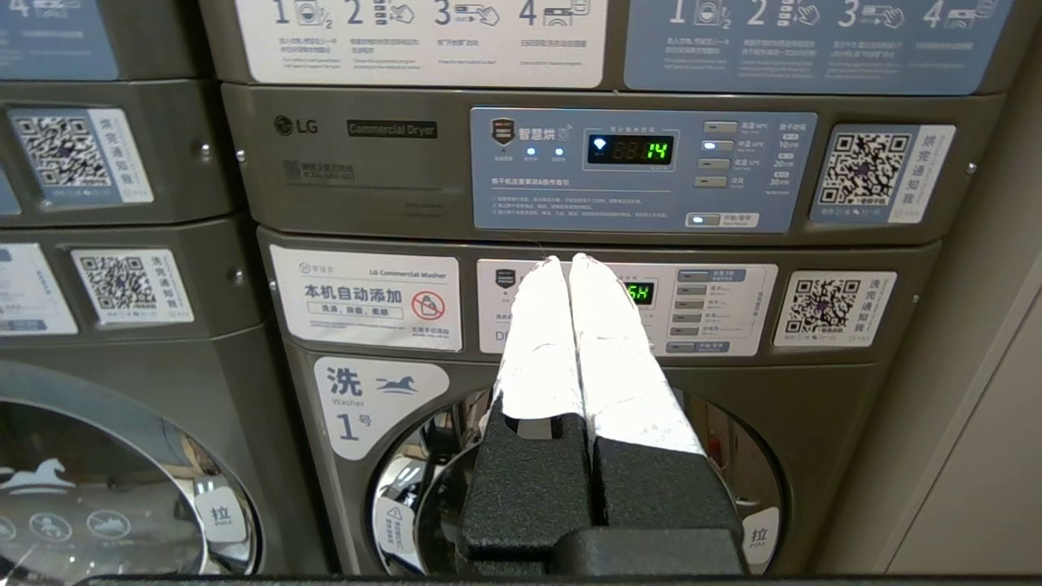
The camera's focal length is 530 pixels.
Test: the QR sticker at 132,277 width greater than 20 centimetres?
no
